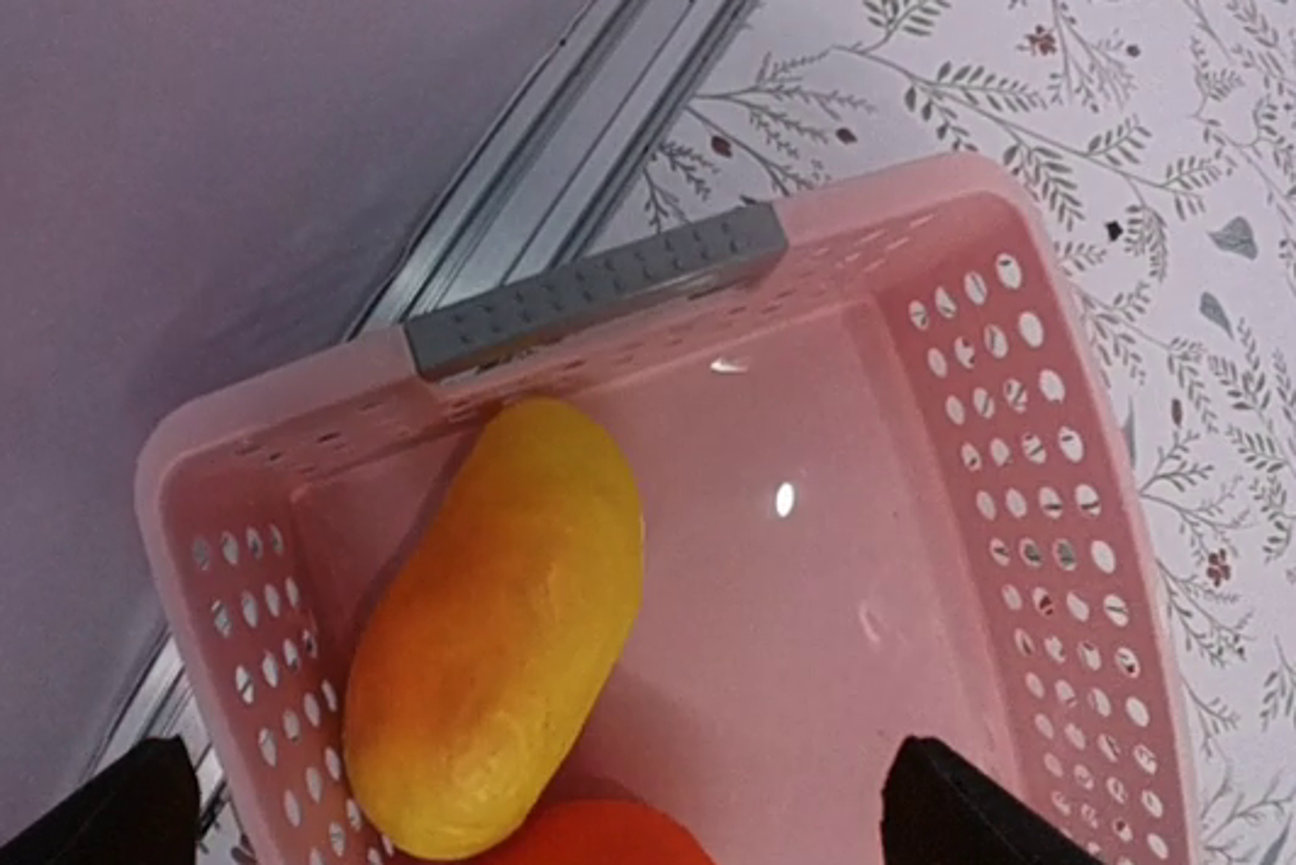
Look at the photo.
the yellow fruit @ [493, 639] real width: 0.054 m
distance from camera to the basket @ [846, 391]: 0.241 m
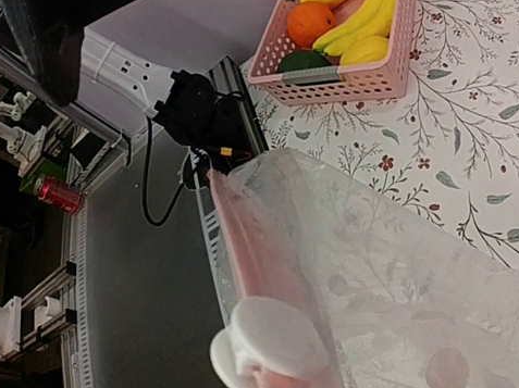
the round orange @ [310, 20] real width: 0.076 m
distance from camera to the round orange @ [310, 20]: 0.531 m
